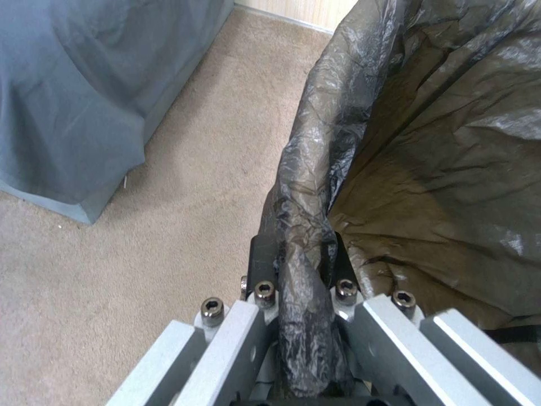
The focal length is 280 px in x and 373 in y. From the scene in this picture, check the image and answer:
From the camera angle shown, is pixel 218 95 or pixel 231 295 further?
pixel 218 95

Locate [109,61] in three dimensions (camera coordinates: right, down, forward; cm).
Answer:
(-24.0, -16.1, 41.0)

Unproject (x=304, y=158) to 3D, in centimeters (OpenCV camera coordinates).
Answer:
(1.7, -1.7, 13.2)

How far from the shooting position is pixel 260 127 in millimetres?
714

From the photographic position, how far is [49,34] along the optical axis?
33.4 centimetres

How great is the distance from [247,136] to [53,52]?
418 millimetres

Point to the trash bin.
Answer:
[429, 169]

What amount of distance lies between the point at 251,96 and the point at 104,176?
433 mm

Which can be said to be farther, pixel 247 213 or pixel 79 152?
pixel 247 213

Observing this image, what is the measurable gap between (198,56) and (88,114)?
45.5 cm

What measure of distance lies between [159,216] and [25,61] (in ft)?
0.98

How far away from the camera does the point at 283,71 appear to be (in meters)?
0.82

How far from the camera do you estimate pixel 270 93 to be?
2.547ft

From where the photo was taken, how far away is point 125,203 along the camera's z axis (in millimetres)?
582

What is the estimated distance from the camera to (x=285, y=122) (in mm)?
731

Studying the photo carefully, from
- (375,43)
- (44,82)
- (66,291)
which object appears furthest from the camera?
(66,291)

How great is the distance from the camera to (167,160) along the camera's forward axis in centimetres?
64.1

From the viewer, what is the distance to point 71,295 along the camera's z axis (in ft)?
1.60
